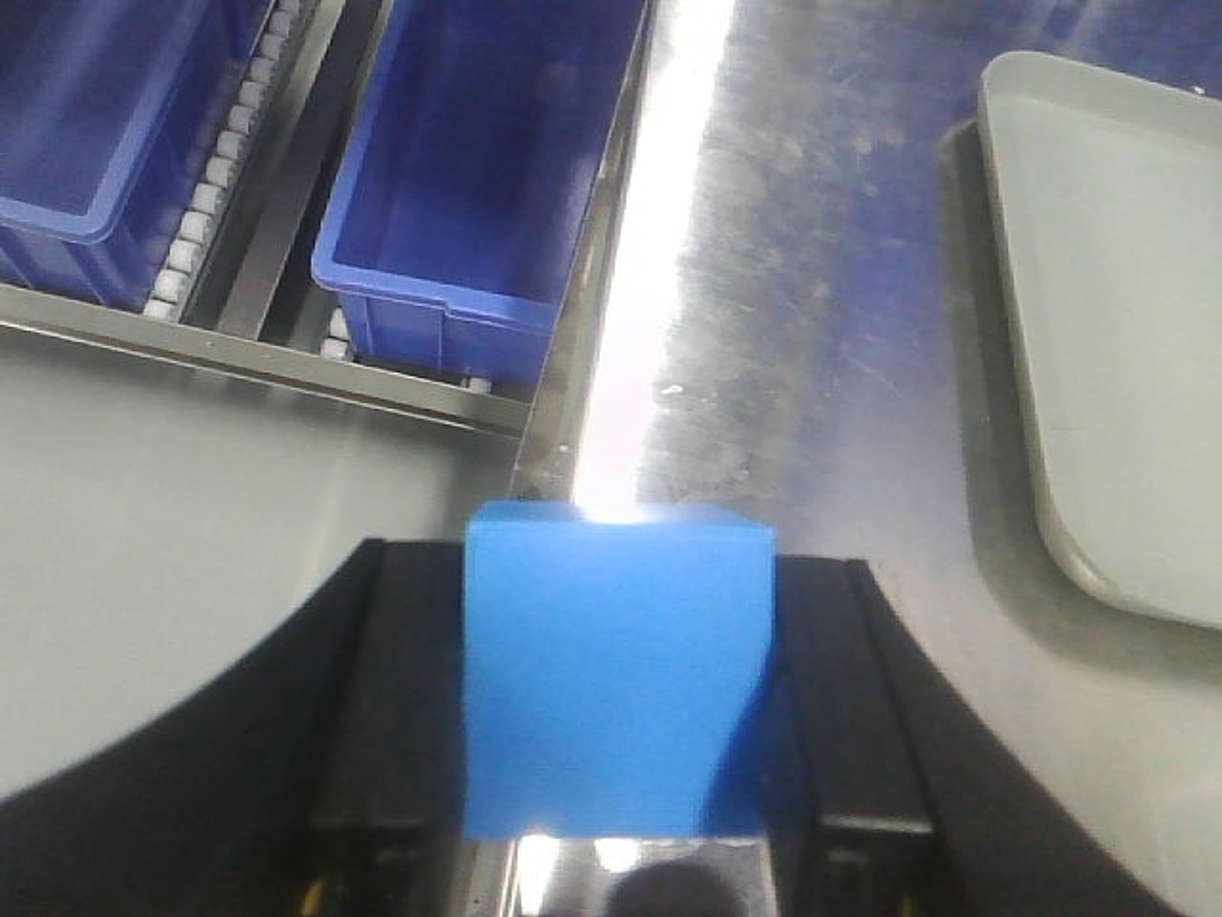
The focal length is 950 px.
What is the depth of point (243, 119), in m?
1.047
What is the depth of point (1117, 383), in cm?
31.7
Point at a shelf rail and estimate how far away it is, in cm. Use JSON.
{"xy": [251, 352], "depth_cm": 91.2}
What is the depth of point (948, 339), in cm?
31.9
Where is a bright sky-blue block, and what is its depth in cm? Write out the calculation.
Position in the image: (621, 660)
Endpoints: (629, 509), (629, 837)
Apparent size = 837 - 509 = 328 px
Real size ~ 3.6 cm
Depth = focal length * real size / apparent size = 950 * 3.6 / 328 = 10.4 cm
